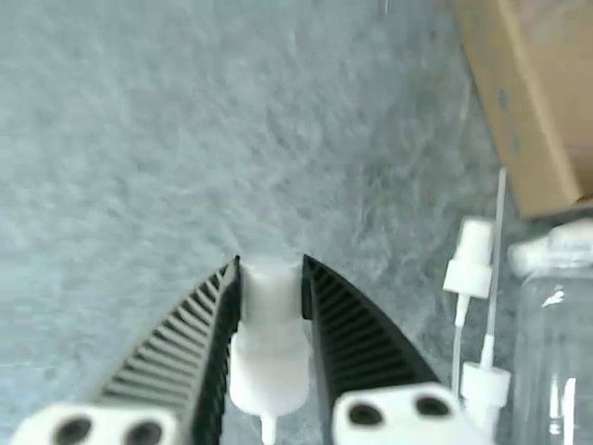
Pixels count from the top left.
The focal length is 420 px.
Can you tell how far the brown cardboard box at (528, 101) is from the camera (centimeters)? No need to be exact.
20cm
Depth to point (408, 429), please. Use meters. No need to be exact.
0.07m
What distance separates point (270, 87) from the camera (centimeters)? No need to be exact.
24cm
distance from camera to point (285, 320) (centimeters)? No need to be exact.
13cm
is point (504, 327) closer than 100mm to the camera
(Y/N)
N
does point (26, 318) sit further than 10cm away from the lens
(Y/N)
Y
